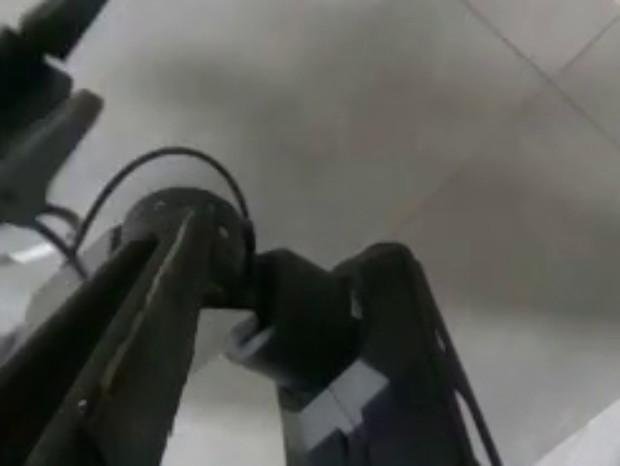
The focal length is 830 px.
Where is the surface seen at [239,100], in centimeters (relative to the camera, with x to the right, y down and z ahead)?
(-5.1, -10.3, 66.2)

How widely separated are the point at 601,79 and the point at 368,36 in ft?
0.639

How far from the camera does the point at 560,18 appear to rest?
612 mm

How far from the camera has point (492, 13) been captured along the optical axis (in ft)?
2.001

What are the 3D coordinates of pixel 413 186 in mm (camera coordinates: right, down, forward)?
(92, -41, 714)

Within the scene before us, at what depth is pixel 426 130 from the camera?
2.224 ft

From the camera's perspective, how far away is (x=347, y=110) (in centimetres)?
66.6

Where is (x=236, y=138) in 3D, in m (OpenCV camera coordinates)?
(-0.054, -0.076, 0.683)

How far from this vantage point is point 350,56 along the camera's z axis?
0.636 meters

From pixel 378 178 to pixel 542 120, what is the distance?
5.85 inches

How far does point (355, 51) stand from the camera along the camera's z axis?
2.077ft

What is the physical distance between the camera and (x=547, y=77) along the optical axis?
644 millimetres

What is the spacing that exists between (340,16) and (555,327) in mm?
408

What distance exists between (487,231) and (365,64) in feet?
0.674

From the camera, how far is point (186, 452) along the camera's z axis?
862mm

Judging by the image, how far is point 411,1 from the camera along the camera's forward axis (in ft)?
1.989
